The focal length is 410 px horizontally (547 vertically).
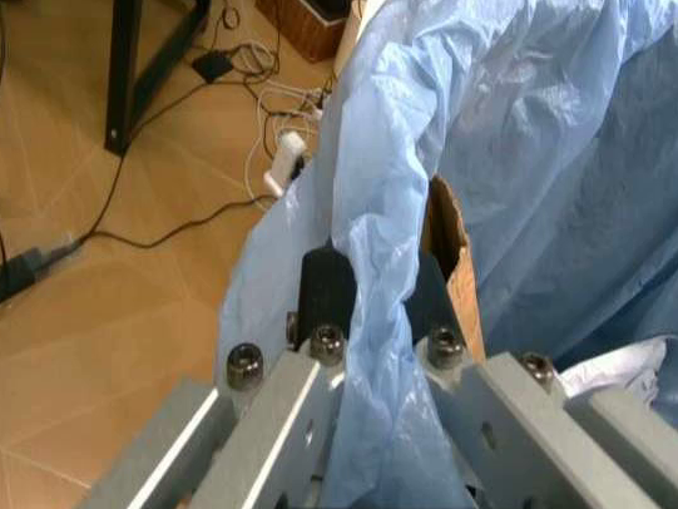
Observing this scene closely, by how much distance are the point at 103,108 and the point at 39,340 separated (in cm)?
62.2

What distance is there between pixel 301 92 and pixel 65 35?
35.02 inches

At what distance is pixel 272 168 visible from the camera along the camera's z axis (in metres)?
1.396

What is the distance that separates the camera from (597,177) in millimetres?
181

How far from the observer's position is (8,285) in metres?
0.861

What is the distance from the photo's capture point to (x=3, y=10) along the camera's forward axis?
123.9cm

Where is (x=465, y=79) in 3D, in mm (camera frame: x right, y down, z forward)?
(36, -37, 116)

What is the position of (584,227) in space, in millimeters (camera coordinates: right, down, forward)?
(115, -9, 192)

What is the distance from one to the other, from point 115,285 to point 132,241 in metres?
0.112

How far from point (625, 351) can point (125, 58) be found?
1.154 metres

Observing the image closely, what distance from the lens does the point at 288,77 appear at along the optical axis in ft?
5.961

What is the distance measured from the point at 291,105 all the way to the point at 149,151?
25.70 inches

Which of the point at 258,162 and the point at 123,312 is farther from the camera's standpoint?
the point at 258,162

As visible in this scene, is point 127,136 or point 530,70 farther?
point 127,136

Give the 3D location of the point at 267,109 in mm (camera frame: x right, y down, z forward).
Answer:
(-287, -438, 1626)

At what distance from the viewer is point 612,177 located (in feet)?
0.588

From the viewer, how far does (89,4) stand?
57.28 inches

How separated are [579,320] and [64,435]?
3.039ft

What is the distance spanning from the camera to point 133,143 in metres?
1.233

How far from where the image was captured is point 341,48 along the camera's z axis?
6.377 ft

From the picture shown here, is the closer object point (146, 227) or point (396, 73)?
point (396, 73)

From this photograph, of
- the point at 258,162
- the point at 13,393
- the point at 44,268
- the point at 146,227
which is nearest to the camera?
the point at 13,393

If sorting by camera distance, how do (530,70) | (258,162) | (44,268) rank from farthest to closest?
(258,162) > (44,268) > (530,70)
